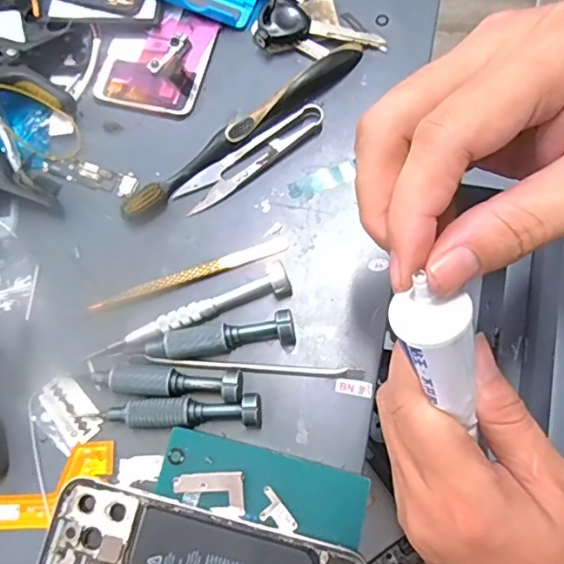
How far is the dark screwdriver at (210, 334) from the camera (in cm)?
29.8
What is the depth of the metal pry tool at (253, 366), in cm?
30.1
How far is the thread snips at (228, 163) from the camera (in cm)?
33.2
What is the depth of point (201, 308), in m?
0.29
